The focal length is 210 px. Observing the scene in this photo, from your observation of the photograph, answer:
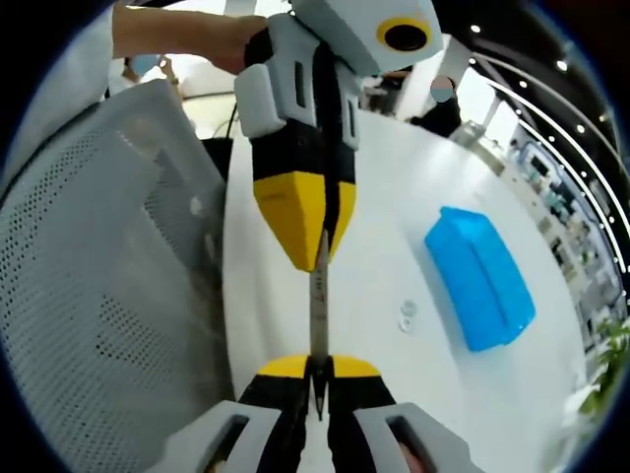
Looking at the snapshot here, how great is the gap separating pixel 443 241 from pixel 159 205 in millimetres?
292

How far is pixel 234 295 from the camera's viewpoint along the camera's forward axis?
15.9 centimetres

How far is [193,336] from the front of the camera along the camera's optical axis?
0.430ft

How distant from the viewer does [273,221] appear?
9.0 centimetres

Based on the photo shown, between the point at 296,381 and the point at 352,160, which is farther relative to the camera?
the point at 352,160

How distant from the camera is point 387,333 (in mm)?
166

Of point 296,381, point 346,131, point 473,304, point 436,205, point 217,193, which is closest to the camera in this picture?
point 296,381

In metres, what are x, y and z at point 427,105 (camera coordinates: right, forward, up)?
(1.719, 2.334, 2.259)

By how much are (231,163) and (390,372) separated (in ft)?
1.039

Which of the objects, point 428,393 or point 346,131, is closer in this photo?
point 346,131

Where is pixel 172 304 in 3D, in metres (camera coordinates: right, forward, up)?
(-0.111, 0.130, -0.041)

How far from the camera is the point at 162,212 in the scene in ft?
0.455

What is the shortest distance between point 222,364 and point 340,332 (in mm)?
97

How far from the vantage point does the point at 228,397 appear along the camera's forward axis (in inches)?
4.66

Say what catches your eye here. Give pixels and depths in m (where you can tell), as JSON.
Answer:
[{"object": "grey mesh chair", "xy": [107, 276]}, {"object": "washers", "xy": [407, 316], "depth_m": 0.179}, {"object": "tweezers", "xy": [317, 296], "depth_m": 0.107}]

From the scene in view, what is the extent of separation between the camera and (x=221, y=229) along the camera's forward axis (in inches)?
8.58

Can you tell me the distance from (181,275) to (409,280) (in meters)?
0.220

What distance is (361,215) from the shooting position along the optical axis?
0.250m
